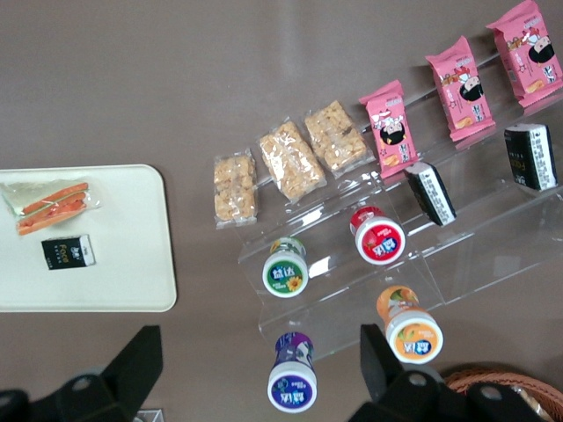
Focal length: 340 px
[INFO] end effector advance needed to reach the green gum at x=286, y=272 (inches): 9.7
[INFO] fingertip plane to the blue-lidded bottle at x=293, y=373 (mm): 193
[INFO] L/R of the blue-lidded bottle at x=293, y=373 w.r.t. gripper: right
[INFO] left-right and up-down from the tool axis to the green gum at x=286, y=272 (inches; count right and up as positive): [0.4, -2.0]
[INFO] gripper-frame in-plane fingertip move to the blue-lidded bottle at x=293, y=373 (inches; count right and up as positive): [0.7, -5.8]
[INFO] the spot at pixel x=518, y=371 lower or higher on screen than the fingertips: lower
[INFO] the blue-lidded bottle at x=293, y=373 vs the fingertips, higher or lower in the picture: lower
